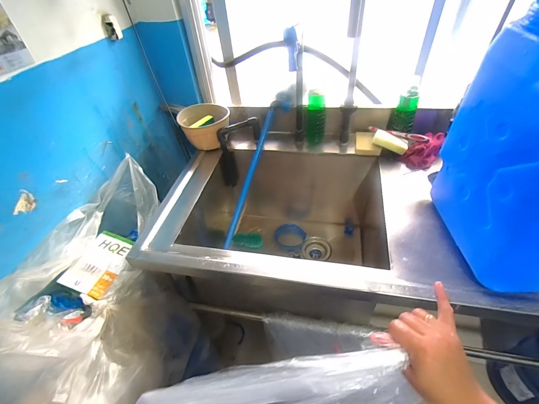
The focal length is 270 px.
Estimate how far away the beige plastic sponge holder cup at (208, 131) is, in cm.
95.3
